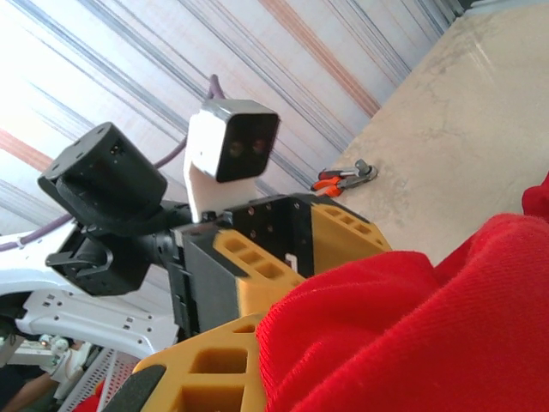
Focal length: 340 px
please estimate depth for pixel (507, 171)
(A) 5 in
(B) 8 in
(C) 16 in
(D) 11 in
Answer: (C) 16 in
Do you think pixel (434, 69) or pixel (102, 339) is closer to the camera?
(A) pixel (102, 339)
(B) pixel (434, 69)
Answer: (A) pixel (102, 339)
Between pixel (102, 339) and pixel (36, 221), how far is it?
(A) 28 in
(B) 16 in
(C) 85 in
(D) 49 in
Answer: (B) 16 in
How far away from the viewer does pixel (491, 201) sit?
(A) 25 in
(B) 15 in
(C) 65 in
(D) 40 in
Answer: (B) 15 in
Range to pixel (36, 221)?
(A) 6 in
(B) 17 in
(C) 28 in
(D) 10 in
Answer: (C) 28 in
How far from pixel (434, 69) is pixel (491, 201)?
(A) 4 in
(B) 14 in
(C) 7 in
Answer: (B) 14 in
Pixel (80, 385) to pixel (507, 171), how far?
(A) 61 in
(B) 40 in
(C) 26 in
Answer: (B) 40 in
